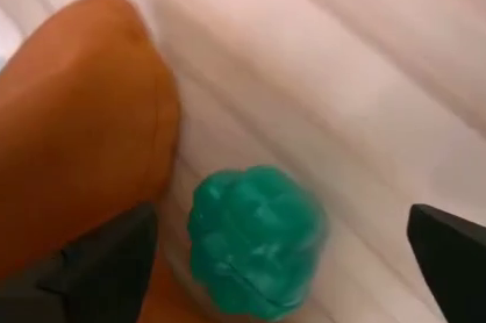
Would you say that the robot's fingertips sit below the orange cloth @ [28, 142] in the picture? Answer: Yes.
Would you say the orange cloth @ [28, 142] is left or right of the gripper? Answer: Going by the photo, left.
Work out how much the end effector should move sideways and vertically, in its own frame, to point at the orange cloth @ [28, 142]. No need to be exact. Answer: Shift 75 mm to the left and 21 mm up.
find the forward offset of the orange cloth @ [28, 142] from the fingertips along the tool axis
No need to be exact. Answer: The orange cloth @ [28, 142]: 8 mm.
